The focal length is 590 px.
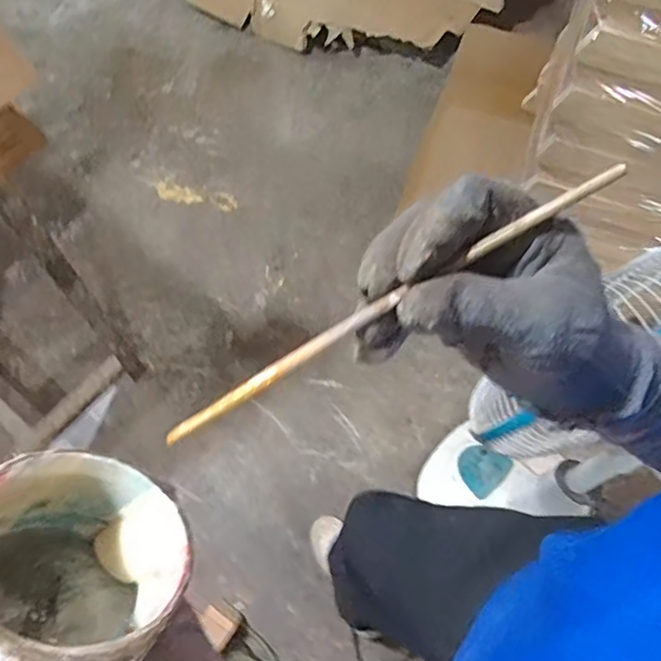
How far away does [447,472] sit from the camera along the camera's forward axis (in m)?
1.255

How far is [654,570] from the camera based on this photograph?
0.267 meters

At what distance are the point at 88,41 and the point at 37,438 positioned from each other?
1.281 meters

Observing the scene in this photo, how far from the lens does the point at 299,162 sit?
1.683 meters

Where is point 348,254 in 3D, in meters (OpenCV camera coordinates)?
(0.047, -0.204, 1.579)

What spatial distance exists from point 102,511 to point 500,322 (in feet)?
0.600

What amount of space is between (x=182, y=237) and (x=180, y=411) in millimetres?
482

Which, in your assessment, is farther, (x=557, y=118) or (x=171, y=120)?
(x=171, y=120)

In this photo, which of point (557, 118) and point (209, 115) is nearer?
point (557, 118)

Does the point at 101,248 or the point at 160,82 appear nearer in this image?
the point at 101,248

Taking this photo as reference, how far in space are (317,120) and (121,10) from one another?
737 millimetres

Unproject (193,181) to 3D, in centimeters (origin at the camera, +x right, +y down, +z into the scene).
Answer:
(-38.3, -41.7, 164.6)

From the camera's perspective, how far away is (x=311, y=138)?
67.09 inches

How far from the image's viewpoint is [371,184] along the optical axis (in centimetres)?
167.3

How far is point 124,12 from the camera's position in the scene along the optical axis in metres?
1.851

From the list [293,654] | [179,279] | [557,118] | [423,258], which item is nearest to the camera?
[423,258]

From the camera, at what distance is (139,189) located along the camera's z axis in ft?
5.292

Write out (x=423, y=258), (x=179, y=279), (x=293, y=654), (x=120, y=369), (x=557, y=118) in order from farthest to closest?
(x=179, y=279)
(x=120, y=369)
(x=293, y=654)
(x=557, y=118)
(x=423, y=258)

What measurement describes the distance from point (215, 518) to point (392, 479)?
1.288ft

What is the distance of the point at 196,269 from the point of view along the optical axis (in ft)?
5.054

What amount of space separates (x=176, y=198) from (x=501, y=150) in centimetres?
93.8

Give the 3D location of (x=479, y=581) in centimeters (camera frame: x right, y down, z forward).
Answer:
(15.3, 25.9, 60.7)

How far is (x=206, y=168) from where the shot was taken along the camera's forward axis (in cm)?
165.5
